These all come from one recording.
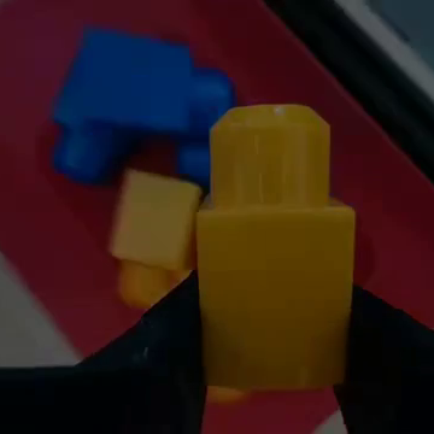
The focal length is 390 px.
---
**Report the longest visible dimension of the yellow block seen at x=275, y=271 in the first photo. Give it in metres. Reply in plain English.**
It's about 0.06 meters long.

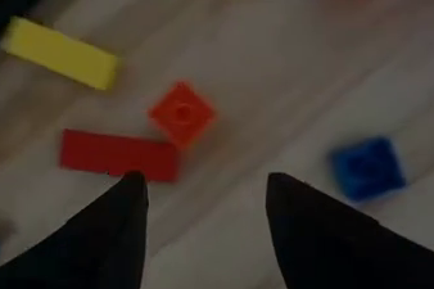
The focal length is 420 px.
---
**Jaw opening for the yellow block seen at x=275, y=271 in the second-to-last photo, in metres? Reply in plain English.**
0.03 meters wide.

